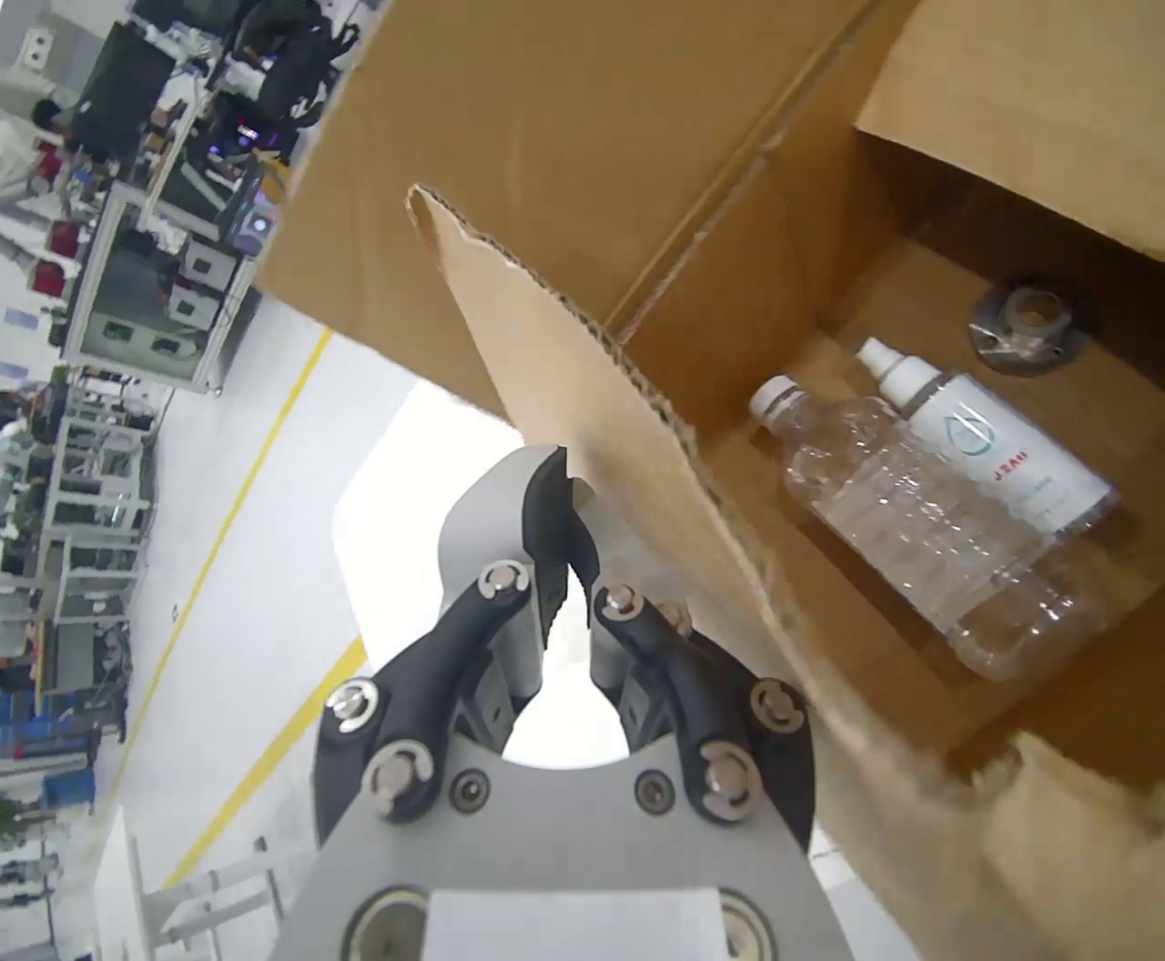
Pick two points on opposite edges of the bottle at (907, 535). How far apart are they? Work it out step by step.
True size ≈ 5.9 cm
Opposite edges: (878, 572), (959, 472)
Apparent size = √((959 - 878)² + (572 - 472)²) = 129 px
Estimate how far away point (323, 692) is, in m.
1.706
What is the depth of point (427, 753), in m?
0.064
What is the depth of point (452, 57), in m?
0.124
